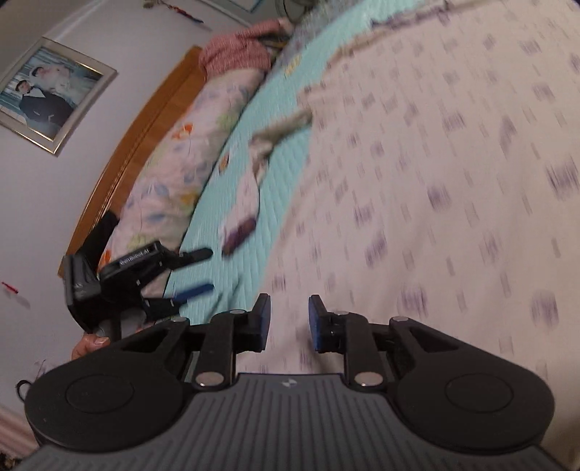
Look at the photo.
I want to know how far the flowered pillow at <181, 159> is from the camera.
approx. 86.6 centimeters
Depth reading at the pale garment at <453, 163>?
approx. 14.0 centimeters
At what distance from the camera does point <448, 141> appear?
approx. 14.9 centimeters
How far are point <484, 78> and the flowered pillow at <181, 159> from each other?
approx. 91.6 centimeters
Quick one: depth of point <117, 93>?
approx. 132.0 centimeters
